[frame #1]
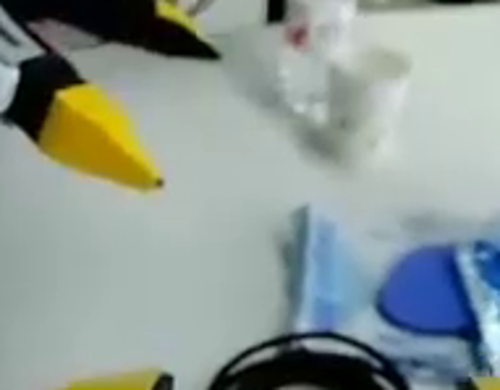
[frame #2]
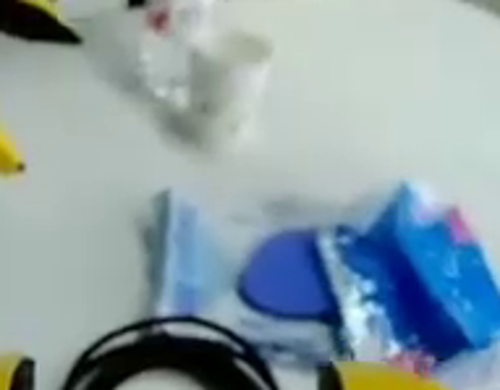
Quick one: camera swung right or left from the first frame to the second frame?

Right.

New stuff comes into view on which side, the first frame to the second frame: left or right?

Right.

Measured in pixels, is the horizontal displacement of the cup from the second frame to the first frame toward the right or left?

Right.

